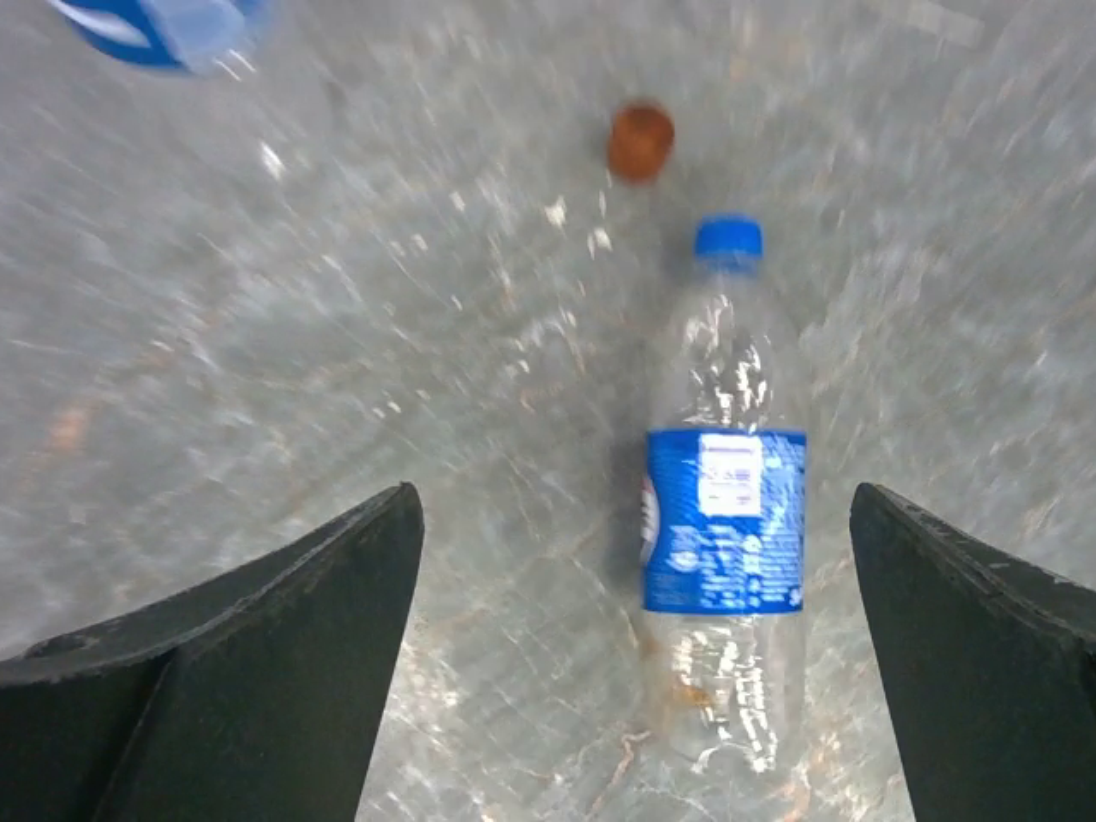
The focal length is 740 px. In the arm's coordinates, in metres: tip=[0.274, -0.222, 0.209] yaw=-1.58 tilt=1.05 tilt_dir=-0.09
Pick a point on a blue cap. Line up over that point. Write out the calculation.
Blue cap: at (726, 235)
Spot straight below the gripper: (578, 522)
Gap right in the image ≈ 0.063 m
Gap up in the image ≈ 0.126 m
Image right, in the arm's axes = (cos(yaw), sin(yaw)) = (cos(-1.58), sin(-1.58)) = (-0.009, -1.000)
Image up, in the arm's axes = (-sin(yaw), cos(yaw)) = (1.000, -0.009)
Move = gap right × image right + gap up × image up = 0.063 × (-0.009, -1.000) + 0.126 × (1.000, -0.009) = (0.125, -0.064) m
Goal = tip + move = (0.274, -0.222) + (0.125, -0.064) = (0.399, -0.286) m
Length of the move = √(0.125² + (-0.064)²) = 0.140 m
Lined up before the move (within 0.02 m)? 0.140 ≥ 0.02, so no
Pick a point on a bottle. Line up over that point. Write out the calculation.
Bottle: at (726, 432)
Spot straight below the gripper: (578, 522)
Gap right in the image ≈ 0.058 m
Gap up in the image ≈ 0.036 m
Image right, in the arm's axes = (cos(yaw), sin(yaw)) = (cos(-1.58), sin(-1.58)) = (-0.009, -1.000)
Image up, in the arm's axes = (-sin(yaw), cos(yaw)) = (1.000, -0.009)
Move = gap right × image right + gap up × image up = 0.058 × (-0.009, -1.000) + 0.036 × (1.000, -0.009) = (0.035, -0.058) m
Goal = tip + move = (0.274, -0.222) + (0.035, -0.058) = (0.309, -0.280) m
Length of the move = √(0.035² + (-0.058)²) = 0.068 m
Lined up before the move (within 0.02 m)? 0.068 ≥ 0.02, so no
